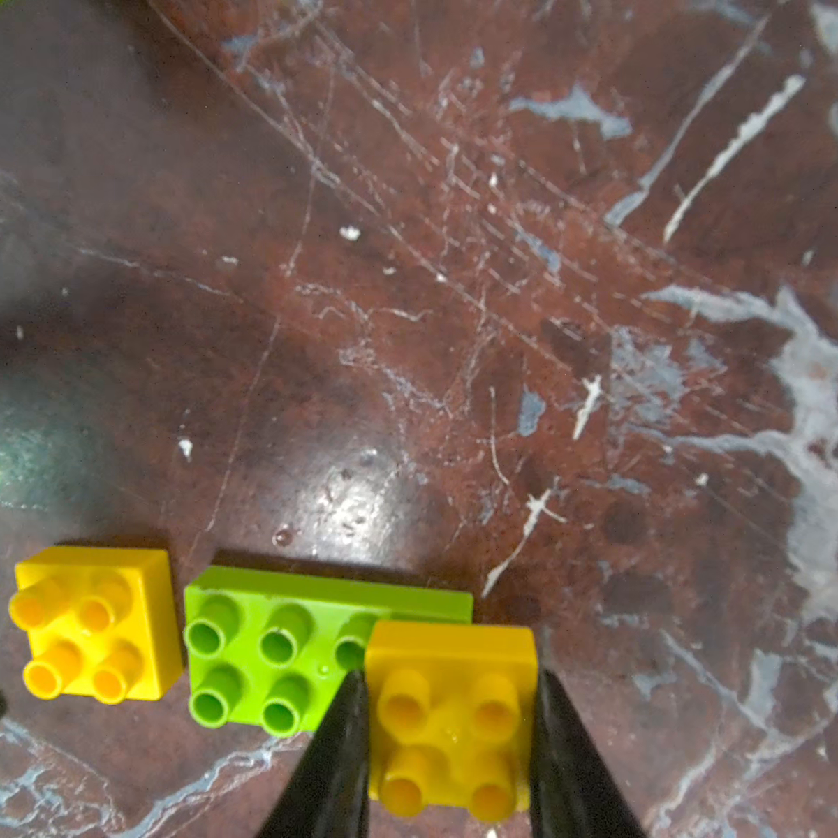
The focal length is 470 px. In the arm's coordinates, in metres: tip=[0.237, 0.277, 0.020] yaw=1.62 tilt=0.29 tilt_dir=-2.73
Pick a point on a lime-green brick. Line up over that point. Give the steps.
Lime-green brick: at (277, 633)
Where the gripper would land: (450, 688)
Offset right in the picture ≈ -0.039 m
Offset up in the picture ≈ 0.005 m
Picture right, in the arm's axes = (cos(yaw), sin(yaw)) = (cos(1.62), sin(1.62)) = (-0.049, 0.999)
Picture up, in the arm's axes = (-sin(yaw), cos(yaw)) = (-0.999, -0.049)
Move = offset right * picture right + offset up * picture up = -0.039 * (-0.049, 0.999) + 0.005 * (-0.999, -0.049) = (-0.003, -0.039) m
Goal = tip + move = (0.237, 0.277) + (-0.003, -0.039) = (0.234, 0.238) m
Distance to move = sqrt((-0.003)^2 + (-0.039)^2) = 0.039 m
Lined up already (within 0.02 m)? 0.039 >= 0.02, so no
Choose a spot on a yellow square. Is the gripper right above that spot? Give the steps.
Yellow square: at (91, 606)
Where the gripper would land: (450, 688)
Offset right in the picture ≈ -0.081 m
Offset up in the picture ≈ 0.009 m
Picture right, in the arm's axes = (cos(yaw), sin(yaw)) = (cos(1.62), sin(1.62)) = (-0.049, 0.999)
Picture up, in the arm's axes = (-sin(yaw), cos(yaw)) = (-0.999, -0.049)
Move = offset right * picture right + offset up * picture up = -0.081 * (-0.049, 0.999) + 0.009 * (-0.999, -0.049) = (-0.005, -0.081) m
Goal = tip + move = (0.237, 0.277) + (-0.005, -0.081) = (0.232, 0.196) m
Distance to move = sqrt((-0.005)^2 + (-0.081)^2) = 0.081 m
Lined up (within 0.02 m)? 0.081 >= 0.02, so no
